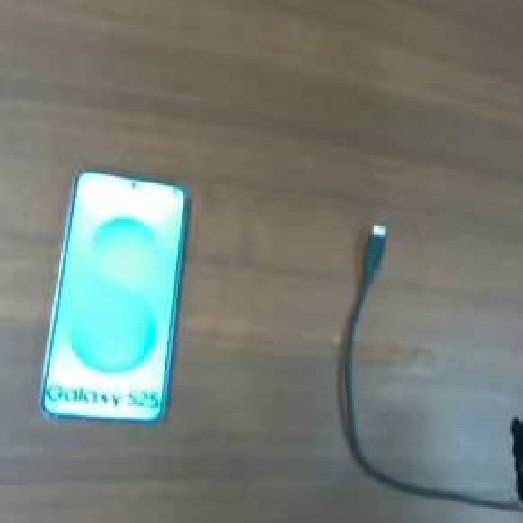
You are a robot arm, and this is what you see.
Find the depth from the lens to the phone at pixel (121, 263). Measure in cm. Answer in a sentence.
The camera is separated from the phone at pixel (121, 263) by 35.4 cm.
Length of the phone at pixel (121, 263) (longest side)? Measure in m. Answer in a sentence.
The estimated length of the phone at pixel (121, 263) is 0.144 m.
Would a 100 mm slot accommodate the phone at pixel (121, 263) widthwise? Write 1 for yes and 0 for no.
1
